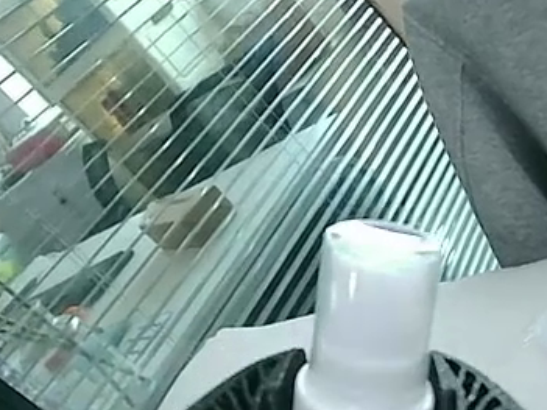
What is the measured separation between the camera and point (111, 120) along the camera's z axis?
824 millimetres

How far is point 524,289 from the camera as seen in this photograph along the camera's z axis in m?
0.466

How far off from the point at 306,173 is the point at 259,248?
128 mm

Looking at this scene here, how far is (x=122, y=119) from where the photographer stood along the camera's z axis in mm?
832

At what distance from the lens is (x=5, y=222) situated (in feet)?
2.440

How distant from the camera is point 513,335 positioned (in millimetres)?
439

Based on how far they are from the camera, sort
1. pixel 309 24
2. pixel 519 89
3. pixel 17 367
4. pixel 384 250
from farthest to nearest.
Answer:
pixel 309 24, pixel 17 367, pixel 519 89, pixel 384 250

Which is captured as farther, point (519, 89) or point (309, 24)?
point (309, 24)

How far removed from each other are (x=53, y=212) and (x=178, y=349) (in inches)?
7.81

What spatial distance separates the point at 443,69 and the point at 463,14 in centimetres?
5.2

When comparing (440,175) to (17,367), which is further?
(440,175)

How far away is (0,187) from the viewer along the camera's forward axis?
2.456 ft

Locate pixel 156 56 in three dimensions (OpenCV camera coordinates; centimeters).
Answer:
(-13.3, -17.1, 86.5)

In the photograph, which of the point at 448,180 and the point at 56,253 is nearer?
the point at 56,253

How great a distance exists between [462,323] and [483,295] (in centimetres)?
2.7

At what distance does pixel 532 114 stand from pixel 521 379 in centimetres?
18.6

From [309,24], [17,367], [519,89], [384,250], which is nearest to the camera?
[384,250]

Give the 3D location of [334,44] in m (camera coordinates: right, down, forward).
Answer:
(0.087, -0.228, 1.018)

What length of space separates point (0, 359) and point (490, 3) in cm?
55.1

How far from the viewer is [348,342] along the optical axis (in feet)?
0.381

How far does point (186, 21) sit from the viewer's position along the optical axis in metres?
0.895

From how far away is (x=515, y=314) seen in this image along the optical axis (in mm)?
454

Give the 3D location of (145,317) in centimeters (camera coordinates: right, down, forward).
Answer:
(-14.1, 12.6, 80.6)
